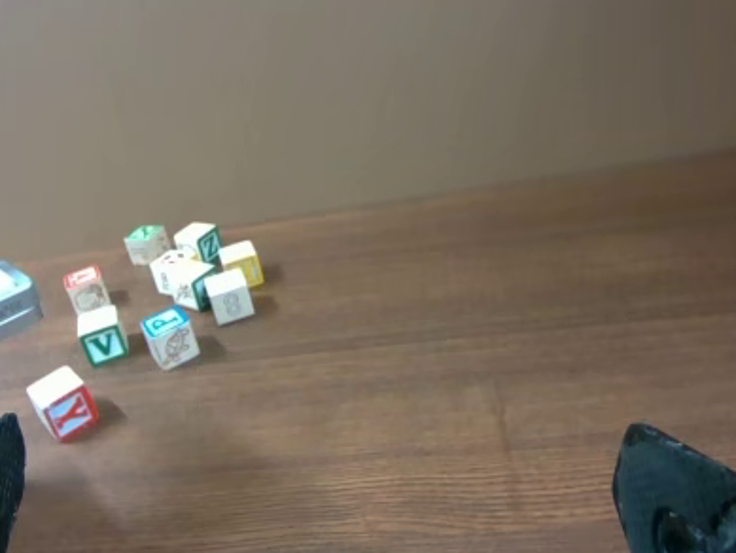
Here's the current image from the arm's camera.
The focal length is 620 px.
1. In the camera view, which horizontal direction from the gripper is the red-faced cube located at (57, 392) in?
left
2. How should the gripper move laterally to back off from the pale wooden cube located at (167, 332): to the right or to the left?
right
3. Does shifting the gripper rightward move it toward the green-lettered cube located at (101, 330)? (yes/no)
No
